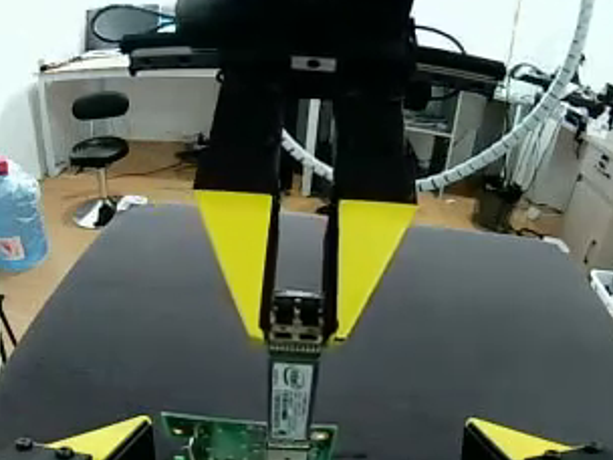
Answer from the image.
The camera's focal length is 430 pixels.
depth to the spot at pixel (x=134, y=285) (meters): 0.43
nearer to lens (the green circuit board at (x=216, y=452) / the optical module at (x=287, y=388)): optical module
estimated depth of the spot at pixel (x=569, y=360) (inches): 15
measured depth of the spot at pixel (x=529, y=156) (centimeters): 225
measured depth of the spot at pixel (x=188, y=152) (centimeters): 297
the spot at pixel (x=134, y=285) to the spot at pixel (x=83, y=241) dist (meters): 1.72
